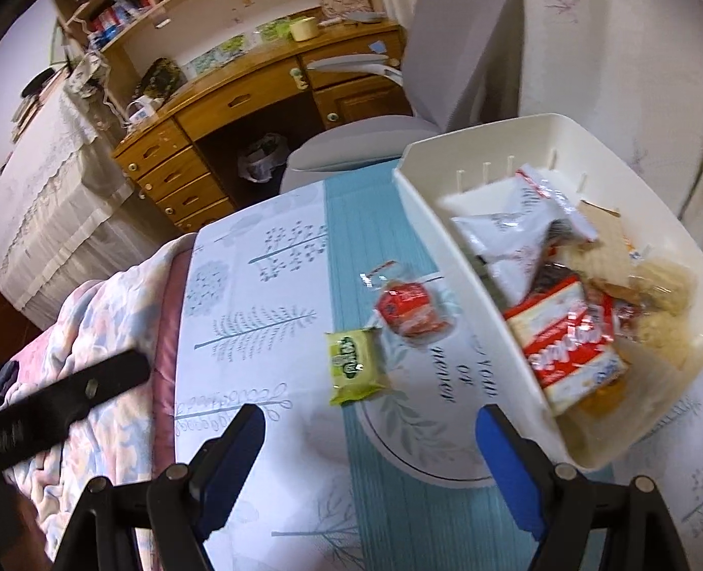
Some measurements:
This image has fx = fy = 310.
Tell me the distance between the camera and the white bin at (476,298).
The range from the camera to the white bin at (476,298) is 8.1 inches.

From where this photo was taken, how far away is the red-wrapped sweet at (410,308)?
The red-wrapped sweet at (410,308) sits 10.2 inches from the camera.

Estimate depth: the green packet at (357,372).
Along the camera's viewing axis, the green packet at (357,372) is 10.2 inches out.

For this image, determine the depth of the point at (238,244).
Seen from the camera, the point at (238,244) lies at a depth of 16.2 inches.

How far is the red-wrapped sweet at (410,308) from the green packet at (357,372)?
The distance separating the red-wrapped sweet at (410,308) and the green packet at (357,372) is roughly 2.8 inches.

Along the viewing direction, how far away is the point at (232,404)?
The depth at the point at (232,404) is 11.4 inches.

